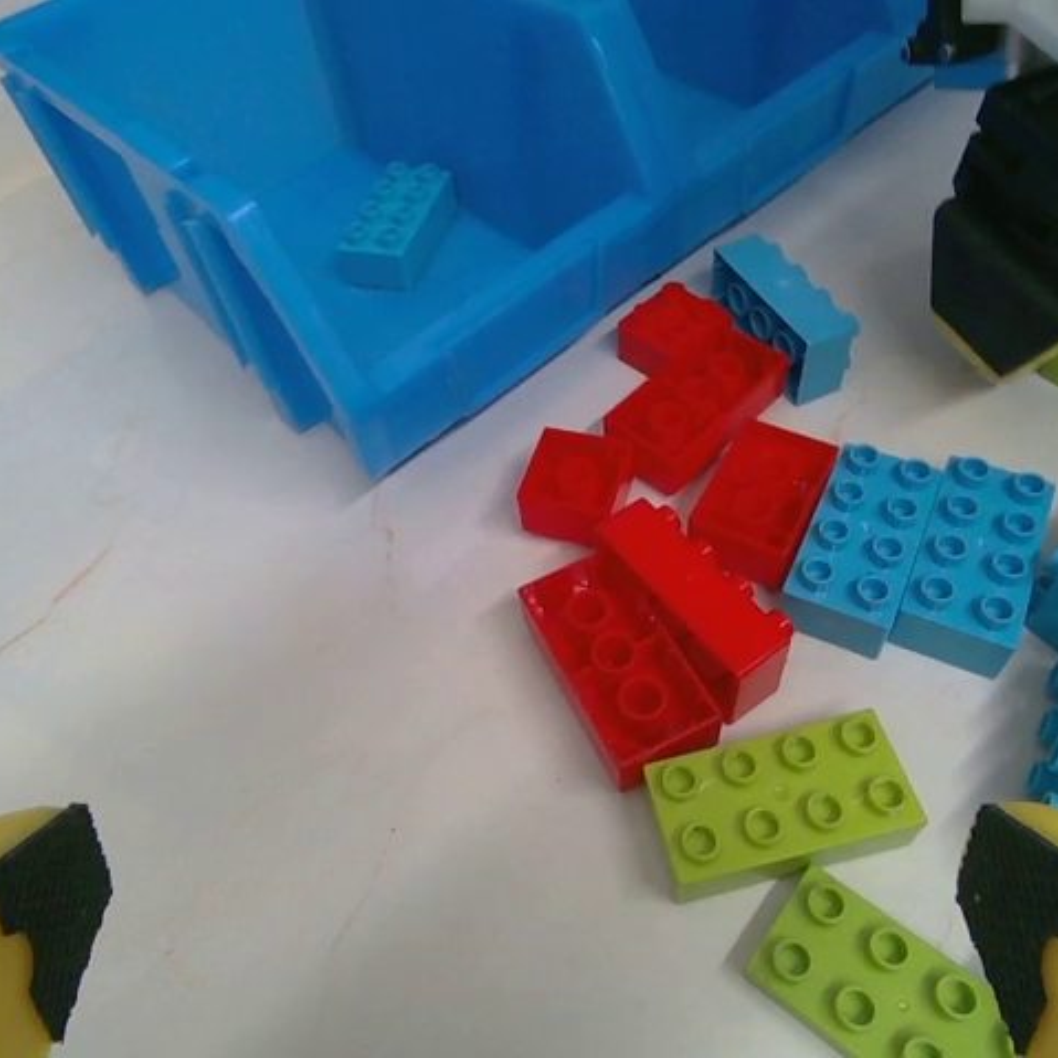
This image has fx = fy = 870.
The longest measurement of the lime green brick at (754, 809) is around 63 mm.
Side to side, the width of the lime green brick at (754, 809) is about 33 mm.
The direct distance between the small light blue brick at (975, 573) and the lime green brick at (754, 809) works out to 100 mm.
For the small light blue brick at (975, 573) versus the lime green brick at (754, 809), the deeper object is the small light blue brick.
